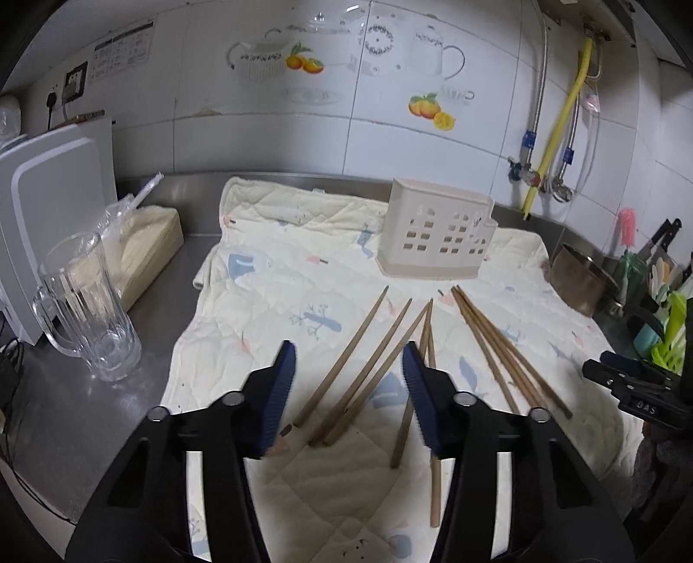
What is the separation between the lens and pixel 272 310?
308 mm

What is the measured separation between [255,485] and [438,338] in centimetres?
25.7

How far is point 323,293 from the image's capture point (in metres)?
0.352

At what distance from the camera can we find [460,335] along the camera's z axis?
0.318 metres

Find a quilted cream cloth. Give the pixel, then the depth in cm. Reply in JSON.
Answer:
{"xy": [269, 303], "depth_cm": 31.7}

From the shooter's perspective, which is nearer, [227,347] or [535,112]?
[227,347]

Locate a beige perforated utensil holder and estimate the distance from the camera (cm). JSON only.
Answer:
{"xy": [435, 234], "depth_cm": 37.9}

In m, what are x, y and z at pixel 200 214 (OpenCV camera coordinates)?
(-0.277, -0.122, 0.433)

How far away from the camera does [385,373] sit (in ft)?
0.846

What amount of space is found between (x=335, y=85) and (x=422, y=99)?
16.1 cm

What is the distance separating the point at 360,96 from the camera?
38.6 cm

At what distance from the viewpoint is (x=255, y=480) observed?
14.8 centimetres

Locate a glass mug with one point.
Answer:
(91, 308)

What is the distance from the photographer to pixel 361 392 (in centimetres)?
23.5

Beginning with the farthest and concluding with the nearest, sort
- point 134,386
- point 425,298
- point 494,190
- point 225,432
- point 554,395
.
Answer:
point 494,190 → point 425,298 → point 554,395 → point 134,386 → point 225,432

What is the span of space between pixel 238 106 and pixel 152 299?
0.343 meters

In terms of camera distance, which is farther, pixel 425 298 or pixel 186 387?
pixel 425 298

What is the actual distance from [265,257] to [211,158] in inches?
8.99

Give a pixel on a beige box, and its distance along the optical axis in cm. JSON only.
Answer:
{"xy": [147, 247], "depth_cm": 30.5}

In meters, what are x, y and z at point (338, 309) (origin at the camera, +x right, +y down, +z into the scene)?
(-0.013, 0.036, 0.330)

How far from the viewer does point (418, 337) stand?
1.013 ft
